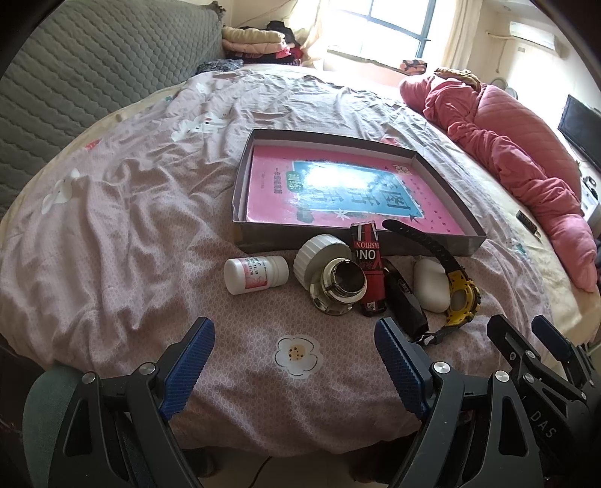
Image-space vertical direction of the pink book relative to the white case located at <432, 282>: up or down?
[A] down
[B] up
[B] up
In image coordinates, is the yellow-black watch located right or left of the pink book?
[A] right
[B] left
[A] right
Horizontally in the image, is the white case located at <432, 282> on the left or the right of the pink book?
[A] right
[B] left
[A] right
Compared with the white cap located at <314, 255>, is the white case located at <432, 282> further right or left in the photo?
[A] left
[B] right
[B] right
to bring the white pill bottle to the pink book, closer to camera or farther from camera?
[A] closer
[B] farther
[B] farther
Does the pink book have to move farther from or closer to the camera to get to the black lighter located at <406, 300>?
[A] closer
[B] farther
[A] closer
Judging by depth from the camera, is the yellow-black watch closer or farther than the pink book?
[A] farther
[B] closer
[B] closer
